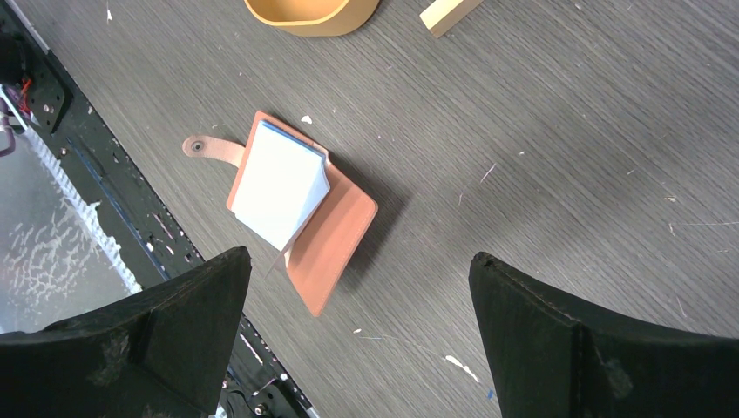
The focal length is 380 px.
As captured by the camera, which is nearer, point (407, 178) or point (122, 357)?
point (122, 357)

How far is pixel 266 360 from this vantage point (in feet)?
1.230

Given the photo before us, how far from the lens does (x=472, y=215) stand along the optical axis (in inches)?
10.56

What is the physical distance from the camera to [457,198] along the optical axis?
27.1 centimetres

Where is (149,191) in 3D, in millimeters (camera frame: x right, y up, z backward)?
(-240, 25, -416)

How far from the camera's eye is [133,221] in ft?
1.425

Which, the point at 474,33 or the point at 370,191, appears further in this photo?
the point at 370,191

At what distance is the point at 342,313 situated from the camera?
12.94 inches

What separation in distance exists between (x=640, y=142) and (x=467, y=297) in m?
0.147

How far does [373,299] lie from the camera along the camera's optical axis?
1.025ft

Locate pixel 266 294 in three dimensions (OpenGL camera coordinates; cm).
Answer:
(-9.5, -7.8, -36.3)

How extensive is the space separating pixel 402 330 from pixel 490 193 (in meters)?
0.130

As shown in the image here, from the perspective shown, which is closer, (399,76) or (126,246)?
(399,76)

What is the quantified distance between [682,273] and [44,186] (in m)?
0.688

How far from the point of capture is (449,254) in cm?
27.9

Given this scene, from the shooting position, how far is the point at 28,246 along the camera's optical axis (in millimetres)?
545

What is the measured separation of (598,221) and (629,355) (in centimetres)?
20.3

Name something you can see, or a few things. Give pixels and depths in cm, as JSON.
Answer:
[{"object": "leather bifold card holder", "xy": [335, 239], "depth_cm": 27.6}]
